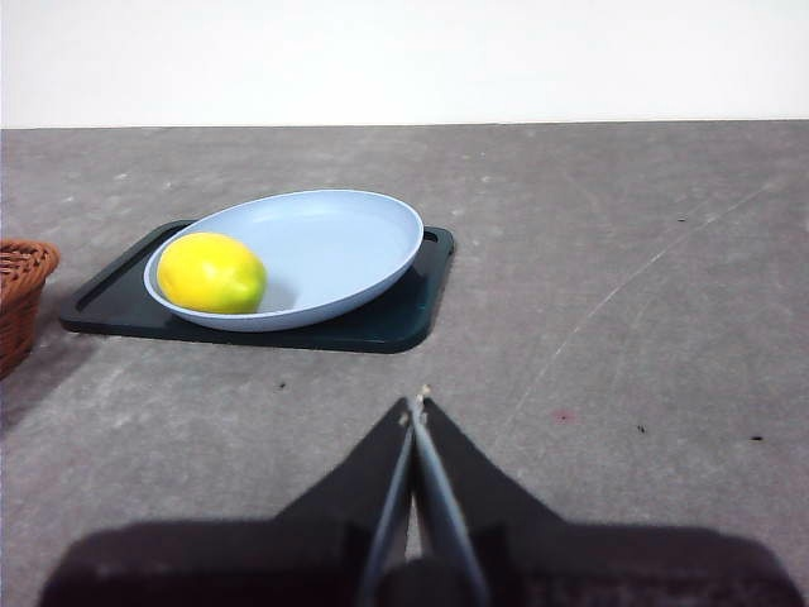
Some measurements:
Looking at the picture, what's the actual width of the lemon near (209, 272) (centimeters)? ~6.6 cm.
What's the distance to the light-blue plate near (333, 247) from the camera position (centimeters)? ~44.9 cm.
